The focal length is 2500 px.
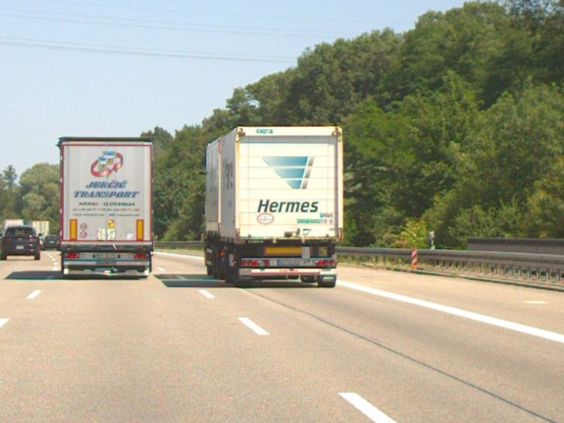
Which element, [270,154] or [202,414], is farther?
[270,154]

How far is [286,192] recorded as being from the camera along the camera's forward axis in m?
58.4

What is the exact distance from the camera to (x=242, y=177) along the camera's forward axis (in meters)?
67.4

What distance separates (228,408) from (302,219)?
36.9 m

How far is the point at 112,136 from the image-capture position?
220 feet

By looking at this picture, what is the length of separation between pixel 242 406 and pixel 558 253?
1871 inches

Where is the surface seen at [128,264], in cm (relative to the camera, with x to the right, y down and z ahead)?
(-415, 142, 6757)

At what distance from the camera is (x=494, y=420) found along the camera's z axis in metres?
20.4

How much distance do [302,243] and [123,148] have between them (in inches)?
397

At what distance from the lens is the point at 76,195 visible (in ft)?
221

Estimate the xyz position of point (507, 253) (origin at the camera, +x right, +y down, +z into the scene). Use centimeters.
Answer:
(692, 127, 7752)

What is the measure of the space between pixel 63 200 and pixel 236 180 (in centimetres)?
465

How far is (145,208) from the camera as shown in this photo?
67.3 m

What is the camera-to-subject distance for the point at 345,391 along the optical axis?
943 inches

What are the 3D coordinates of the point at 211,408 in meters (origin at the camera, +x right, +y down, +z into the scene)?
(-0.61, 1.69, 21.53)

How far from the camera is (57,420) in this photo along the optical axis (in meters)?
20.3

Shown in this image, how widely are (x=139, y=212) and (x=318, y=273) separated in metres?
9.99

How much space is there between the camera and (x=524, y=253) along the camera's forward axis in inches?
2934

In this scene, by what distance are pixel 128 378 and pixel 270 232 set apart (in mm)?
32398
